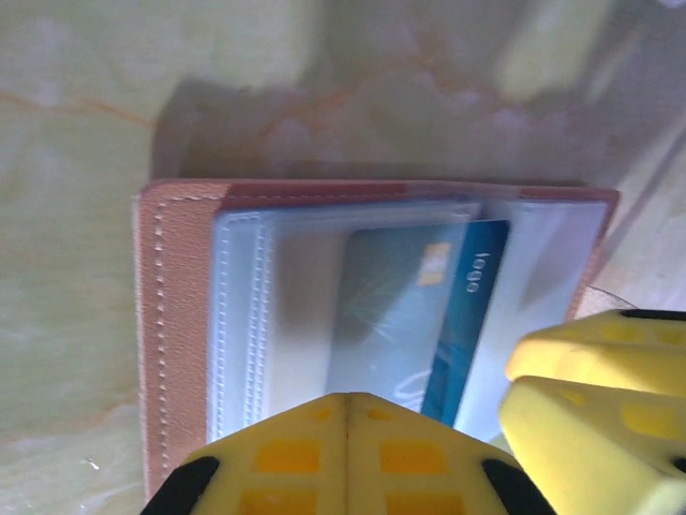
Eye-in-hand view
[request] Estimate the distance from the camera to the point at (535, 378).
[reply] approximately 10.3 centimetres
[request] Tell me: the teal credit card at (472, 295) or the point at (195, 395), which is nearer the camera?
[reply] the point at (195, 395)
[request] Estimate depth: the point at (101, 293).
[reply] approximately 7.5 centimetres
[request] In this photo, does the point at (162, 396) lie less than 10 centimetres from the point the shot was taken from? True or false?
[reply] true
